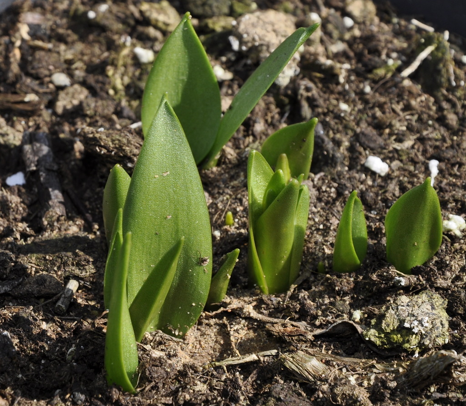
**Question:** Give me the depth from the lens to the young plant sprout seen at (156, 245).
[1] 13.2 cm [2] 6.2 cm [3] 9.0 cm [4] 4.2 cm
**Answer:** 1

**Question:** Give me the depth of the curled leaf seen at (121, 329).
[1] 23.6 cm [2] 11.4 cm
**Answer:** 2

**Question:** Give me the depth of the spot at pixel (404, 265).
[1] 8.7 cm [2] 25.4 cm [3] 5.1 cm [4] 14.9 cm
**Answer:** 4

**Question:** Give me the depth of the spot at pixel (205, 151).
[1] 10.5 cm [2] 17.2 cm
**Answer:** 2

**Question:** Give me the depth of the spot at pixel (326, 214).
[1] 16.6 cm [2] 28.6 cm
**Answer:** 1

